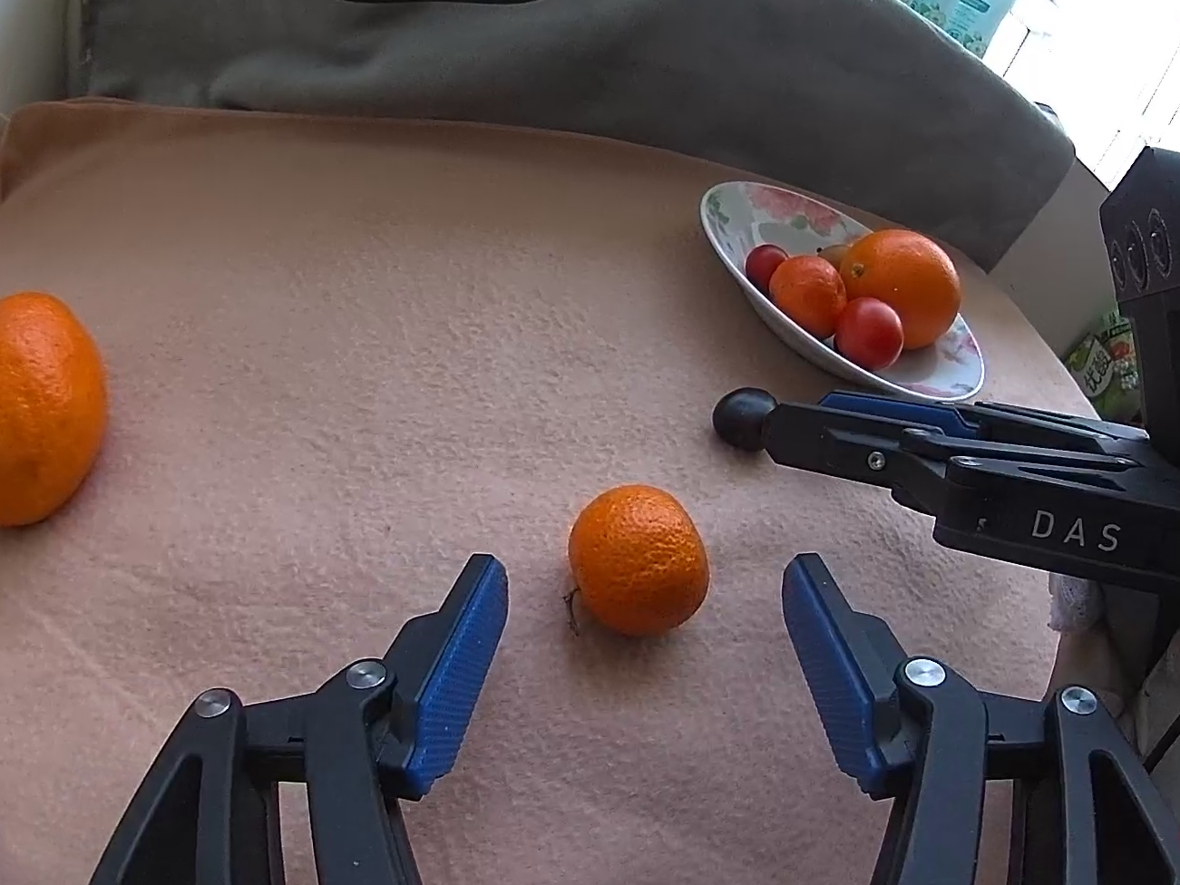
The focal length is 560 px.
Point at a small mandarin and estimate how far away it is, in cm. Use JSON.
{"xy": [639, 559], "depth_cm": 12.1}
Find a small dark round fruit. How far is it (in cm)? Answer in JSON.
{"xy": [742, 417], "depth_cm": 19.5}
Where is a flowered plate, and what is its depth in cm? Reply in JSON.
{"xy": [730, 216], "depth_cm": 28.7}
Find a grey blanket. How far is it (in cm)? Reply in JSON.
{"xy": [475, 59], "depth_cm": 25.0}
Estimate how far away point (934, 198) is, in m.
0.425
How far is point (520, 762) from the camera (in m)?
0.106
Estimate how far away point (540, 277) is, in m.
0.230
